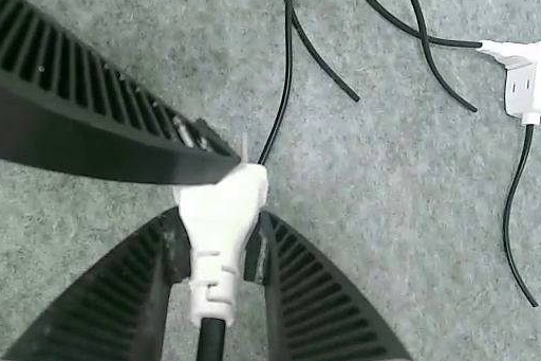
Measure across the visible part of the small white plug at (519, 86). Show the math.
Real size: about 5.1 cm
Endpoints: (519, 116), (520, 43)
Size in pixels = sqrt((520 - 519)^2 + (116 - 43)^2) = 73 px
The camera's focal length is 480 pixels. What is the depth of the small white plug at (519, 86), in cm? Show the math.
Depth = focal length * real size / size in pixels = 480 * 5.1 / 73 = 33.5 cm
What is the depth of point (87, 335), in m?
0.083
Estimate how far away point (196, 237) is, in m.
0.116
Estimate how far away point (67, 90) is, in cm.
8.5
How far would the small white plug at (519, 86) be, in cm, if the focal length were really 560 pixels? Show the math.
Depth = focal length * real size / size in pixels = 560 * 5.1 / 73 = 39.1 cm
